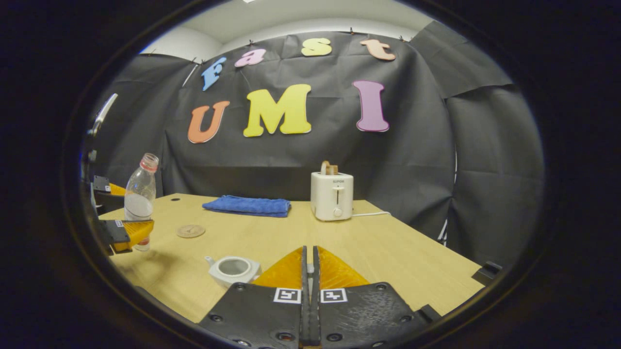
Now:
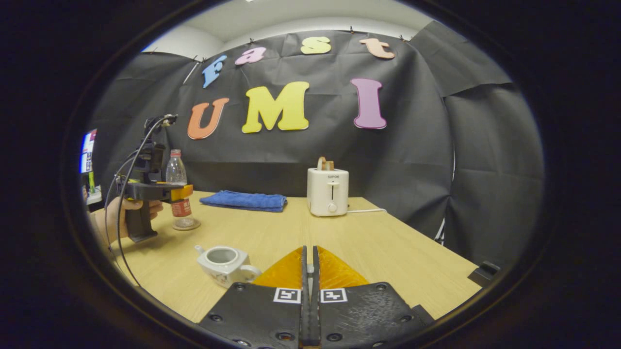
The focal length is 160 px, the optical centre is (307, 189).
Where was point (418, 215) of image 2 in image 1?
[421, 217]
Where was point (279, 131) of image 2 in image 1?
[281, 135]
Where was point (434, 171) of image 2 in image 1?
[436, 173]
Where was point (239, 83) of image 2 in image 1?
[239, 86]
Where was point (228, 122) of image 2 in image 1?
[229, 126]
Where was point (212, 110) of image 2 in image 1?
[212, 113]
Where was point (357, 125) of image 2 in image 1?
[360, 128]
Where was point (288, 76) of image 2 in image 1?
[289, 79]
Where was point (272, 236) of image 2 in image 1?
[278, 242]
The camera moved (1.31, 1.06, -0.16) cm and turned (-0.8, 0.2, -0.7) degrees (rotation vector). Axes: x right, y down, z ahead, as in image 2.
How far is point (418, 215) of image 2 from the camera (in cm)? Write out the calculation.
In image 1: (421, 217)
Lens distortion: too large to triangulate
Depth ≈ 65.9 cm
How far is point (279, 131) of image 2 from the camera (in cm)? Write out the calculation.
In image 1: (281, 135)
Lens distortion: too large to triangulate
Depth ≈ 73.5 cm
